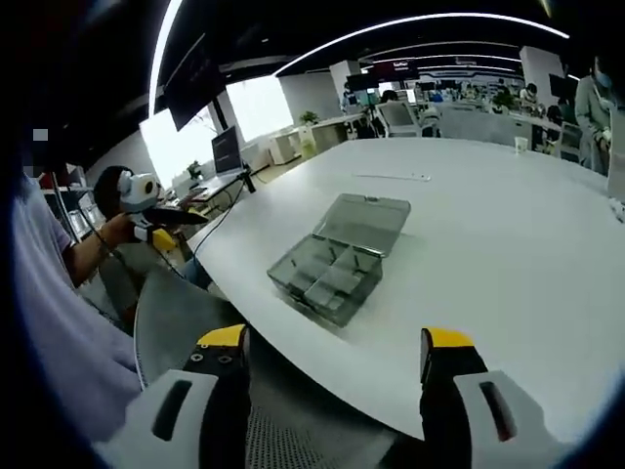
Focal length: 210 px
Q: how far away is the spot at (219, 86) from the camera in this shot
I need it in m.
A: 0.603 m
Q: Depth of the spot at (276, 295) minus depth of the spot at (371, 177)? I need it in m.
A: -0.326 m
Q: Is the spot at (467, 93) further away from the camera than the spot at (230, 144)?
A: yes
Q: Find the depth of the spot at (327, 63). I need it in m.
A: 4.688 m
